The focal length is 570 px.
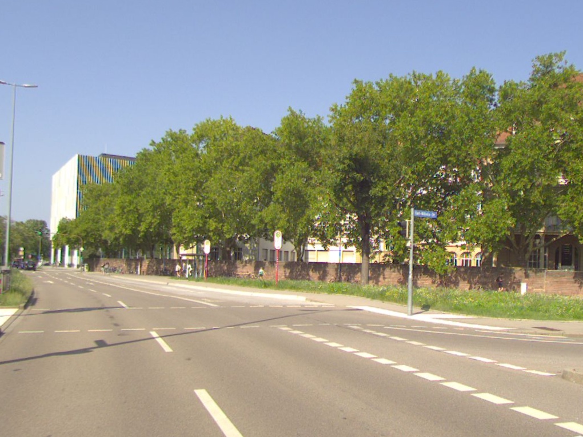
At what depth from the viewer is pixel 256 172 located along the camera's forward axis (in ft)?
178

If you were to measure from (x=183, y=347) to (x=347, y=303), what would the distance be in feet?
40.4

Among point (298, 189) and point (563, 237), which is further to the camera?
point (563, 237)

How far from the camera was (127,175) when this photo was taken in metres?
69.1

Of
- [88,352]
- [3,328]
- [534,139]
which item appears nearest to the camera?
[88,352]

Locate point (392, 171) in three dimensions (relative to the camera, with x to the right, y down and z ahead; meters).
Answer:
(6.08, -2.70, 33.93)

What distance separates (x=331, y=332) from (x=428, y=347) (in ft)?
8.87

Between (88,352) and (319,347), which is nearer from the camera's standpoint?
(88,352)

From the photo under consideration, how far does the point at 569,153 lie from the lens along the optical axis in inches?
1641

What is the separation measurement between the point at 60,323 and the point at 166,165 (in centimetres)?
5376

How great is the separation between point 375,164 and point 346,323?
20767 mm

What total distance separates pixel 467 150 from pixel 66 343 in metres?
49.6

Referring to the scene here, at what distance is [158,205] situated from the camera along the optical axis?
65.9 metres

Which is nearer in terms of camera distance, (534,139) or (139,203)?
(534,139)

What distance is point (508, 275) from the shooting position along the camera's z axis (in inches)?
1835

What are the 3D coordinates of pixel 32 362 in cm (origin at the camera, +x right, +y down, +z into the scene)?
(-380, 204, 831)

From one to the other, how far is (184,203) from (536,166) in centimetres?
3567

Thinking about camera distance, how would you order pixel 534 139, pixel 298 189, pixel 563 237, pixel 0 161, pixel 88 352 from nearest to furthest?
pixel 88 352
pixel 0 161
pixel 534 139
pixel 298 189
pixel 563 237

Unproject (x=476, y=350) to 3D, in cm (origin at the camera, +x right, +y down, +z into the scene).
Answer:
(344, 235, 1030)

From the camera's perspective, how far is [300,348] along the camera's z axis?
1003cm

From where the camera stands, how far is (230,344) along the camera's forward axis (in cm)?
1040

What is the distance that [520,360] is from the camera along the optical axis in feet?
29.7

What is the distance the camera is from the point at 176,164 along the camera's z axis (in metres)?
66.5
